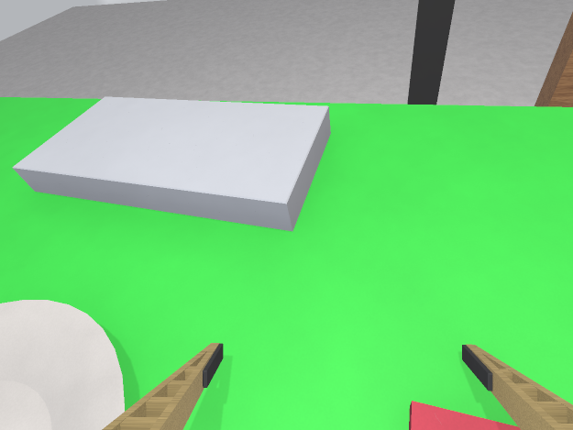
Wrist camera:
L/R offset to the box at (187, 158) from the tips? -> left by 10.4 centimeters
L/R offset to the surface at (214, 308) from the tips? -> left by 6.7 centimeters
L/R offset to the surface at (269, 190) from the tips? -> left by 4.0 centimeters
L/R offset to the surface at (531, 223) from the tips? -> right by 11.7 centimeters
How far must the end effector move forward until its tips are level with the box at (187, 158)? -> about 8.9 centimeters
Do the fingers need to come up or go down in the wrist cam's view to aim at the surface at (531, 223)? -> up
